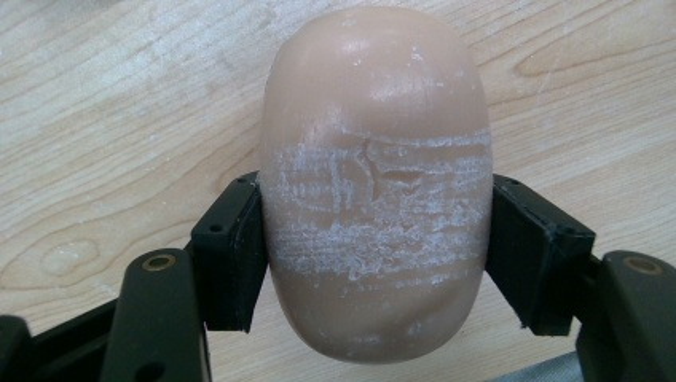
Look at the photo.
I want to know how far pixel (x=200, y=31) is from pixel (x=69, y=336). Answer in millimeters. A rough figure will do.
97 millimeters
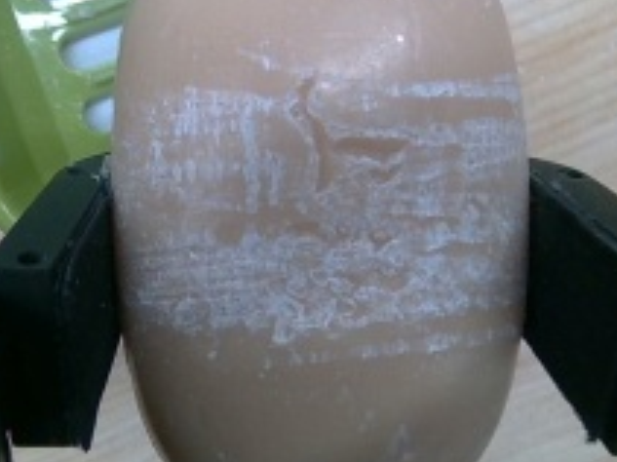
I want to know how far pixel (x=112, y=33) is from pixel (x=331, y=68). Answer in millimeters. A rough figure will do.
115 millimeters
